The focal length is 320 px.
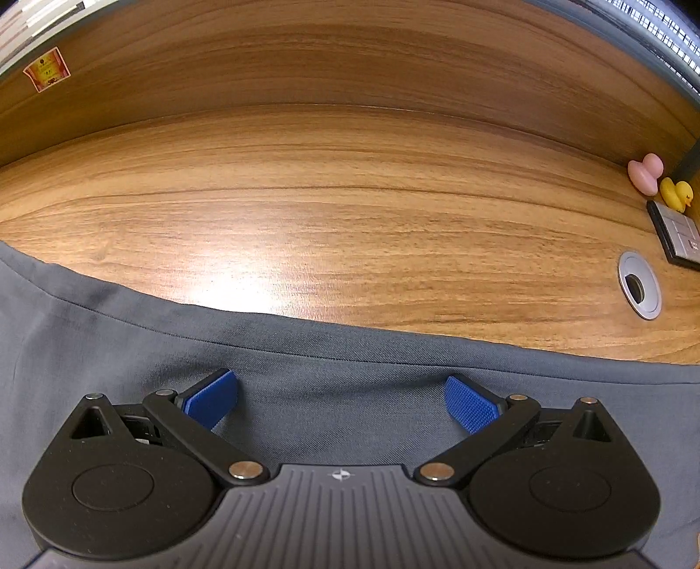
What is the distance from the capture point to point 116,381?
12.9cm

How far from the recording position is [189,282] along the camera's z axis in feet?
0.568

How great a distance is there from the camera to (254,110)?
0.783 feet

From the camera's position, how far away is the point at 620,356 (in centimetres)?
16.7

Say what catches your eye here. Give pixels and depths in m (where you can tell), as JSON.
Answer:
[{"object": "yellow duck", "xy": [675, 194]}, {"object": "trouser leg", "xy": [341, 363], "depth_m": 0.139}, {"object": "table", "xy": [350, 197], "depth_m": 0.200}, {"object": "pink duck", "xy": [645, 172]}, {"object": "dark switch plate", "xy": [675, 236]}, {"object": "round cable grommet", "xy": [639, 284]}]

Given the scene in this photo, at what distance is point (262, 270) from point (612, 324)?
239 millimetres

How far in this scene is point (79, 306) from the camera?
0.472ft

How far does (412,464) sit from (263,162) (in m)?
0.207

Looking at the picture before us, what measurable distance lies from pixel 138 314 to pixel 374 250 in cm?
13.4

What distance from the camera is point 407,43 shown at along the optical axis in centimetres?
18.6

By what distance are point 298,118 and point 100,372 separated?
227 mm

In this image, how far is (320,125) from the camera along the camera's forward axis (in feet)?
0.752

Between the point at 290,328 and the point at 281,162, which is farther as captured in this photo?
the point at 281,162

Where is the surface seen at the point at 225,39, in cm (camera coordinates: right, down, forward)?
(-9.2, -20.4, 18.1)

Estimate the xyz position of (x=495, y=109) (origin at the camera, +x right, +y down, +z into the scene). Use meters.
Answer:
(0.134, -0.169, 0.229)

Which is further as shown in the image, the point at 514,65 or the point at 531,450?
the point at 514,65

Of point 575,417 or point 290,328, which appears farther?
point 290,328

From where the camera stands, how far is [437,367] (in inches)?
5.45
